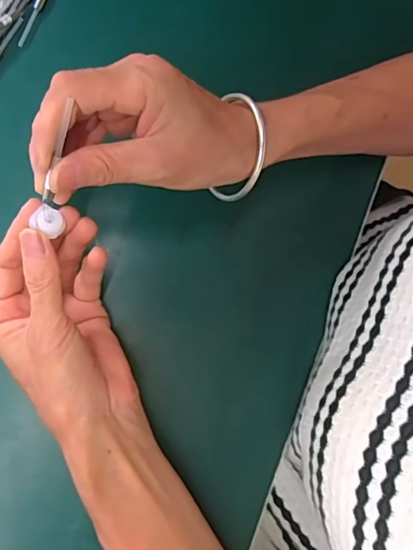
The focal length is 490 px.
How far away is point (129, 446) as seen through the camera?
27.7 centimetres

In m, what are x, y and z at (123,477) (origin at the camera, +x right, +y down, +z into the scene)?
(-0.048, 0.107, 0.273)

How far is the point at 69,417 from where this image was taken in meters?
0.253

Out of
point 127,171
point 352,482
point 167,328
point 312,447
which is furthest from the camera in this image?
point 167,328

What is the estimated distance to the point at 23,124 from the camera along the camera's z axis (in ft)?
1.106

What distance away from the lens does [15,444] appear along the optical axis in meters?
0.315

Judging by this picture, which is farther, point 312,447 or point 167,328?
point 167,328

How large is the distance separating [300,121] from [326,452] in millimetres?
175

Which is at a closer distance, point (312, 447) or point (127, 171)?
point (127, 171)

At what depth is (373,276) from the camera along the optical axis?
31.3 cm

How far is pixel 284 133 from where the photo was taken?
27.3 centimetres

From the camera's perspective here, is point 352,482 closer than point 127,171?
No

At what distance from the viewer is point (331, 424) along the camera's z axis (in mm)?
282

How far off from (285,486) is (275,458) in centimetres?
3.8

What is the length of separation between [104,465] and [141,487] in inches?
1.00

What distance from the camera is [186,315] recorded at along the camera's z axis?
1.169 ft

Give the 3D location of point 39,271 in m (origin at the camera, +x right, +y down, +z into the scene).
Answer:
(-0.091, -0.003, 0.251)

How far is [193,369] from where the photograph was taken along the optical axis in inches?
14.06

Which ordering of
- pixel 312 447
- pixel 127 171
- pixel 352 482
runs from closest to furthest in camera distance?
pixel 127 171
pixel 352 482
pixel 312 447

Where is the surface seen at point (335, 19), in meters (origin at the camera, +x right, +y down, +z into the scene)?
(0.100, -0.207, 0.395)

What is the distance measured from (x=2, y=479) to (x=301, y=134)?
0.280m

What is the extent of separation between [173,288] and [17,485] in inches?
6.41

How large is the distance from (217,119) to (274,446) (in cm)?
23.3
